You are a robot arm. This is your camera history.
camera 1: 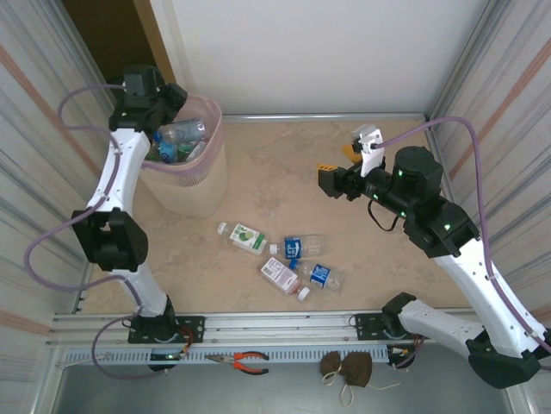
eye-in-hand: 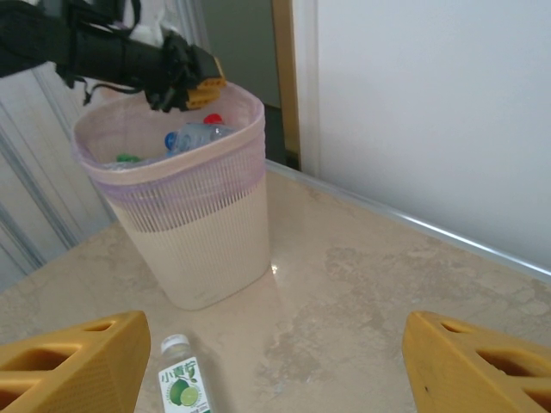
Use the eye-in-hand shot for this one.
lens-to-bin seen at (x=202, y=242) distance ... 47.6 centimeters
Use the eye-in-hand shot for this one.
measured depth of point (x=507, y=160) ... 57.9 centimeters
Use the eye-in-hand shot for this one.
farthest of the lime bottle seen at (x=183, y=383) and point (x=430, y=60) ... point (x=430, y=60)
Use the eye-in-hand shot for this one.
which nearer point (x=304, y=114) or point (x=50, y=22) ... point (x=50, y=22)
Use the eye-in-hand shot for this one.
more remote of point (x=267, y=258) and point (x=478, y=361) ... point (x=267, y=258)
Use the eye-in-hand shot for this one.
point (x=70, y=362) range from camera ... 6.5 centimeters
